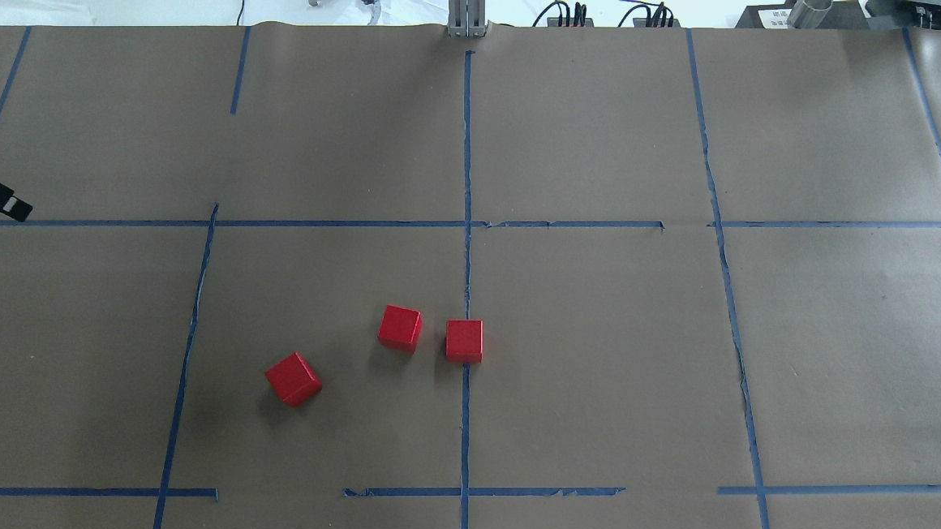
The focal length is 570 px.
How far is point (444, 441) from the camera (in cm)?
78.1
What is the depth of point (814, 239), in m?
0.894
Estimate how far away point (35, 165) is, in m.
0.929
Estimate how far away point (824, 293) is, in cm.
86.1
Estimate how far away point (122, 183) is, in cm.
92.1
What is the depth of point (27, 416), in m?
0.787
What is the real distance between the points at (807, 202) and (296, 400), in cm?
84.7
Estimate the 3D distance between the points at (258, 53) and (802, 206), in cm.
95.6
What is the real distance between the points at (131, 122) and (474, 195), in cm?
60.1
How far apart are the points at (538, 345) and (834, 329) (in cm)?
44.0
